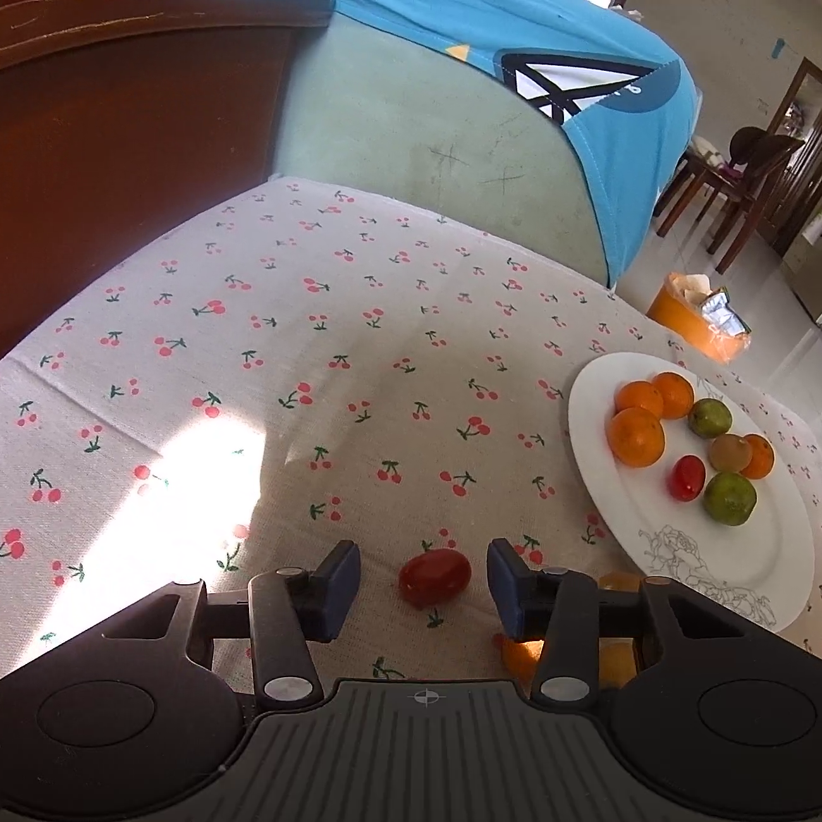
open gripper how much for the tomato at (434, 575) in centimeters? A rough figure will do. Just the number.
Answer: 3
